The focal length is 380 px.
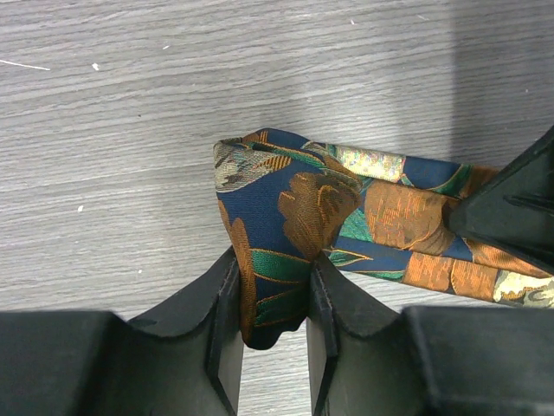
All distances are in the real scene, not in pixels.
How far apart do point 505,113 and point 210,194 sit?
15.9 cm

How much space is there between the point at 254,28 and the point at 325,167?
0.339ft

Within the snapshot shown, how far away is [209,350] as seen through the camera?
0.072 meters

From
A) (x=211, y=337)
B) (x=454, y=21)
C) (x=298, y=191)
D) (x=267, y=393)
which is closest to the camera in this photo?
(x=211, y=337)

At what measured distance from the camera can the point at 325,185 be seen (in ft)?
0.372

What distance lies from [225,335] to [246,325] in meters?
0.022

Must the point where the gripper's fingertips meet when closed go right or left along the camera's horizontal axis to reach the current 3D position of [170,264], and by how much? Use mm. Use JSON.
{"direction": "left", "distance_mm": 57}

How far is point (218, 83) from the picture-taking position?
0.615ft

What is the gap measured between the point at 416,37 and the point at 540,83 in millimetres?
69

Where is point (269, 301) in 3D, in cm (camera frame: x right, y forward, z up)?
(-0.2, 10.9, -2.7)

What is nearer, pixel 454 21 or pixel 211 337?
pixel 211 337

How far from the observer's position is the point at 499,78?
0.188 metres

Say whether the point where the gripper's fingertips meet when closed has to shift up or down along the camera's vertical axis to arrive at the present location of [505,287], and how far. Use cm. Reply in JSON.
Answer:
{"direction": "down", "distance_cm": 2.4}

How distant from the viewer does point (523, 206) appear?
15.0 cm

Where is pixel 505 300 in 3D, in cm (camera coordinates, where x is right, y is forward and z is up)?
(12.4, 20.1, -5.0)

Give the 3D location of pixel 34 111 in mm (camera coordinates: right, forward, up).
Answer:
(-123, 189, 49)

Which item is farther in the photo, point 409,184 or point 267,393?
point 267,393

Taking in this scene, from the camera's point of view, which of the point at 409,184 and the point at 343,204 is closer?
the point at 343,204

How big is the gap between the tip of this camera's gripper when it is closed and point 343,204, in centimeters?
3.9

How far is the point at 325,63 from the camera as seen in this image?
186 mm

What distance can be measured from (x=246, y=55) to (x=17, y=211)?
0.475 feet

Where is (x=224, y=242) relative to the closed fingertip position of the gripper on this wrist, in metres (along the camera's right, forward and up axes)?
(-0.027, 0.053, 0.000)

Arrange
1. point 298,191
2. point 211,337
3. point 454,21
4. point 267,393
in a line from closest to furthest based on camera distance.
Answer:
point 211,337 → point 298,191 → point 454,21 → point 267,393

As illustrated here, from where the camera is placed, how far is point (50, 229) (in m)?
0.200

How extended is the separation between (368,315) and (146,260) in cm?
15.4

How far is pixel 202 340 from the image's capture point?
6.5 cm

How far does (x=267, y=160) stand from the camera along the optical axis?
4.33 inches
